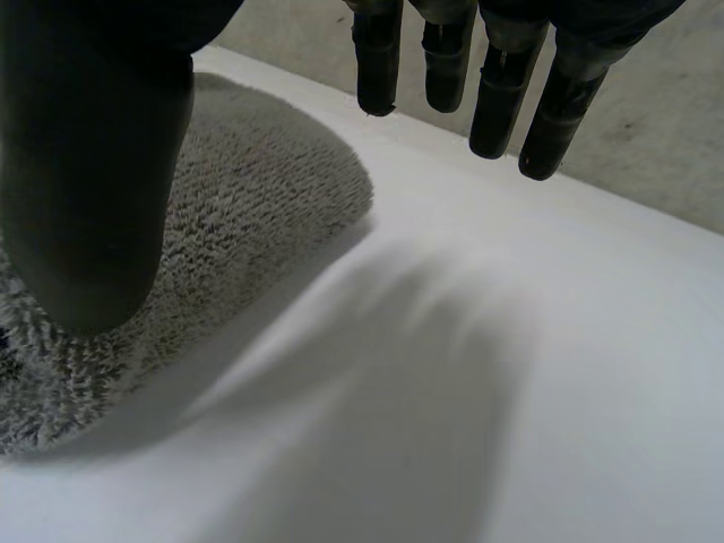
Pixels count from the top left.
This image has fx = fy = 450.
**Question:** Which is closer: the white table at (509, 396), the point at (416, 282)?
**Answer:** The white table at (509, 396), it seems.

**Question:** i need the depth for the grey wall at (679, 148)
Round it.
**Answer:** Depth: 19 inches.

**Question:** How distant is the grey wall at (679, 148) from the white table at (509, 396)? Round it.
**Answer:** Somewhere around 16 inches.

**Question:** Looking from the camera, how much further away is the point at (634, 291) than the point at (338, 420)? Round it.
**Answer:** Close to 5 inches.

